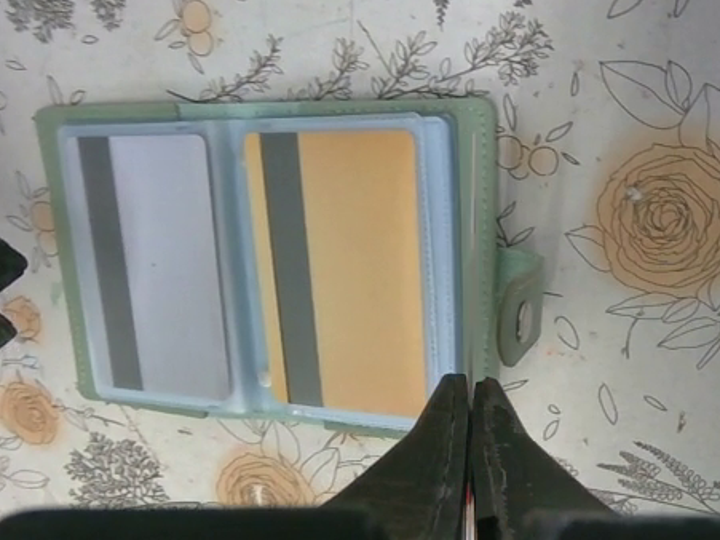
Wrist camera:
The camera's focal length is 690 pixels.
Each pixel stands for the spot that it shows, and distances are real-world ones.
dist pixel (264,289) to pixel (364,166)?

2.1 inches.

What depth does the camera see pixel (264,289) at?

8.7 inches.

What's the 3D distance pixel (583,53) to pixel (147,120)?

5.4 inches.

